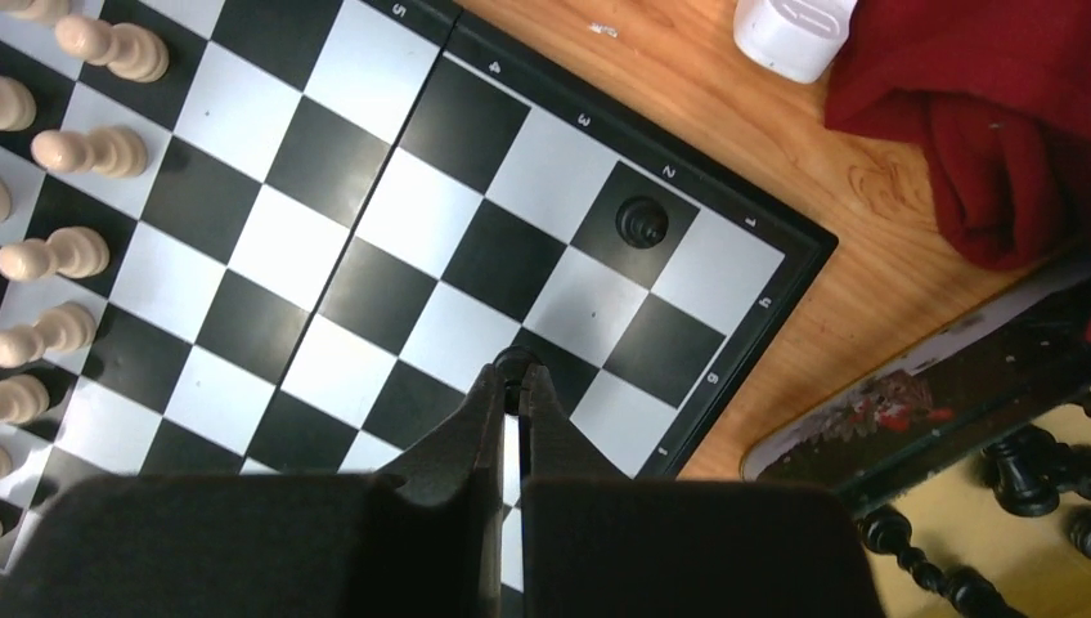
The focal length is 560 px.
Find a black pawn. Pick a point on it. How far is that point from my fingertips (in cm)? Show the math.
Where the fingertips would meet: at (518, 378), depth ≈ 14.9 cm
Black pawn: at (642, 219), depth ≈ 17.7 cm
Ahead = object depth − fingertip depth = 17.7 − 14.9 = 2.8 cm
Right of the fingertips ≈ 3.8 cm
Down from the fingertips ≈ -4.7 cm
Distance = √(ahead² + right² + down²) = √(2.8² + 3.8² + (-4.7)²) = 6.7 cm
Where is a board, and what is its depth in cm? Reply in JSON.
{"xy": [358, 232], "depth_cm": 18.2}
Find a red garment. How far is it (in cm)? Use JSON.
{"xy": [960, 77], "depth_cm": 13.9}
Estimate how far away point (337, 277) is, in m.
0.186
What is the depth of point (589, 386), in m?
0.194
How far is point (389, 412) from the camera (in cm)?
19.7
